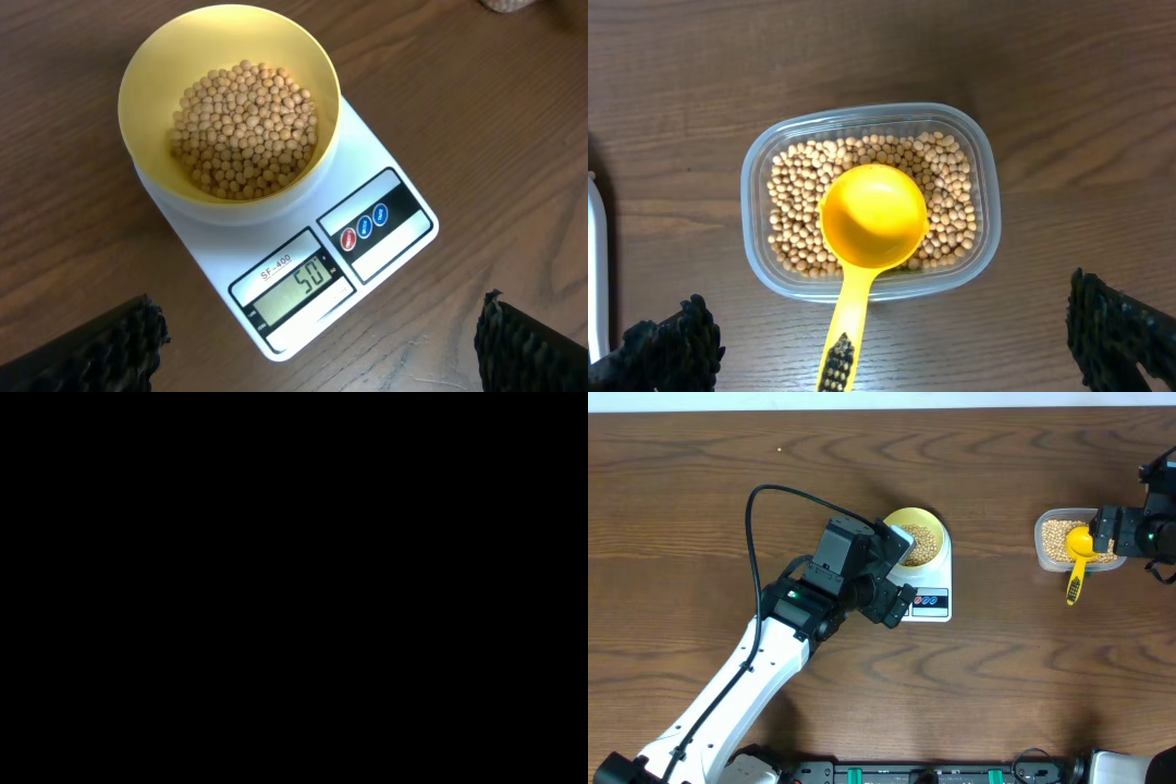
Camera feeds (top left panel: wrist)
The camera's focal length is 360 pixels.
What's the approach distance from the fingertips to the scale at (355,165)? 0.166 m.
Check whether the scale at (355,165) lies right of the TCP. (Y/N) Y.
